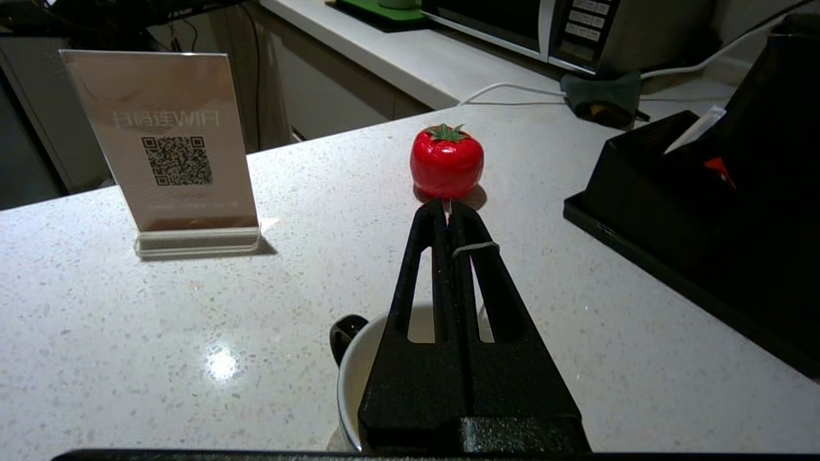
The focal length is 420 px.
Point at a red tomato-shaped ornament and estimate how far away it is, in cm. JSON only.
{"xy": [448, 154], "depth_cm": 40.6}
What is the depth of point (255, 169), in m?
0.458
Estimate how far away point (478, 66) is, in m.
0.776
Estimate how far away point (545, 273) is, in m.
0.375
